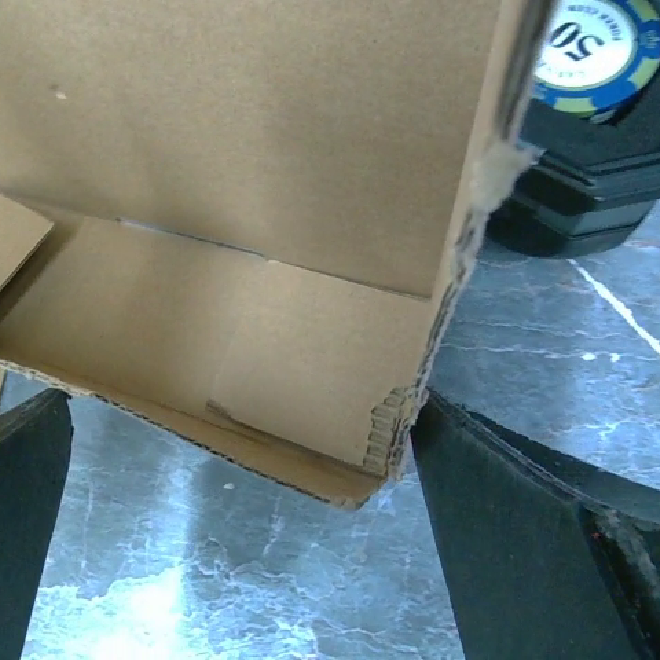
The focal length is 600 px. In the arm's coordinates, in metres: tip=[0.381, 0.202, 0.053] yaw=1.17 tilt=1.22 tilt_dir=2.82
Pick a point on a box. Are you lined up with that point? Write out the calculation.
Box: pixel (140, 200)
Spot straight below the gripper: (264, 421)
Gap right in the picture ≈ -0.036 m
Gap up in the picture ≈ 0.069 m
Picture right, in the arm's axes = (cos(yaw), sin(yaw)) = (cos(1.17), sin(1.17)) = (0.390, 0.921)
Picture up, in the arm's axes = (-sin(yaw), cos(yaw)) = (-0.921, 0.390)
Move = gap right × picture right + gap up × picture up = -0.036 × (0.390, 0.921) + 0.069 × (-0.921, 0.390) = (-0.078, -0.006) m
Target = tip + move = (0.381, 0.202) + (-0.078, -0.006) = (0.303, 0.196) m
Length of the move = √((-0.078)² + (-0.006)²) = 0.078 m
Lined up (within 0.02 m)? 0.078 ≥ 0.02, so no
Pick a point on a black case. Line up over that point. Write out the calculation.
Black case: pixel (611, 165)
Spot straight below the gripper: (264, 421)
Gap right in the picture ≈ 0.088 m
Gap up in the picture ≈ 0.045 m
Picture right, in the arm's axes = (cos(yaw), sin(yaw)) = (cos(1.17), sin(1.17)) = (0.390, 0.921)
Picture up, in the arm's axes = (-sin(yaw), cos(yaw)) = (-0.921, 0.390)
Move = gap right × picture right + gap up × picture up = 0.088 × (0.390, 0.921) + 0.045 × (-0.921, 0.390) = (-0.007, 0.099) m
Target = tip + move = (0.381, 0.202) + (-0.007, 0.099) = (0.374, 0.301) m
Length of the move = √((-0.007)² + 0.099²) = 0.099 m
Lined up to begin with (within 0.02 m)? 0.099 ≥ 0.02, so no
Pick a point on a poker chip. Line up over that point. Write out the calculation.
Poker chip: pixel (602, 51)
Spot straight below the gripper: (264, 421)
Gap right in the picture ≈ 0.094 m
Gap up in the picture ≈ 0.079 m
Picture right, in the arm's axes = (cos(yaw), sin(yaw)) = (cos(1.17), sin(1.17)) = (0.390, 0.921)
Picture up, in the arm's axes = (-sin(yaw), cos(yaw)) = (-0.921, 0.390)
Move = gap right × picture right + gap up × picture up = 0.094 × (0.390, 0.921) + 0.079 × (-0.921, 0.390) = (-0.036, 0.117) m
Target = tip + move = (0.381, 0.202) + (-0.036, 0.117) = (0.345, 0.319) m
Length of the move = √((-0.036)² + 0.117²) = 0.122 m
Lined up to begin with (within 0.02 m)? 0.122 ≥ 0.02, so no
